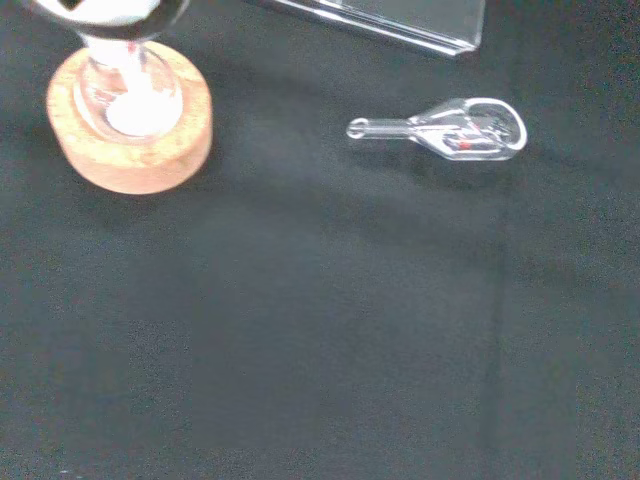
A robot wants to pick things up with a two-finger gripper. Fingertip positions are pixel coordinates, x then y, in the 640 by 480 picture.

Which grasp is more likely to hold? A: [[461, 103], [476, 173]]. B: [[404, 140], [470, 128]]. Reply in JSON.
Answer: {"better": "A", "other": "too_narrow"}

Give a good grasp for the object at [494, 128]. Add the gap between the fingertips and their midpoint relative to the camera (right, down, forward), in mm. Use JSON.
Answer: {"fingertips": [[430, 100], [439, 169]], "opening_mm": 48, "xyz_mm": [67, -64, 366]}

